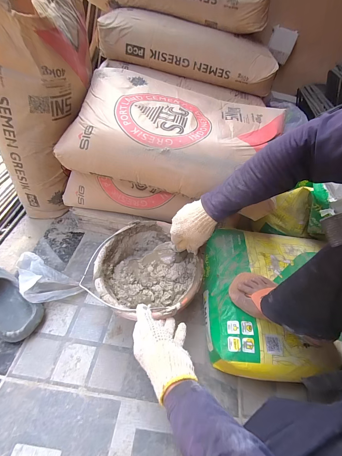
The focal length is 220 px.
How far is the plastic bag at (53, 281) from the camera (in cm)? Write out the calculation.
Endpoints: (21, 255), (79, 293)
Actual span ≈ 18.2 cm
Span in the image = √((79 − 21)² + (293 − 255)²) = 69 px
Distance from the camera = focal length × actual span / span in the image = 220 × 18.2 / 69 = 58.0 cm
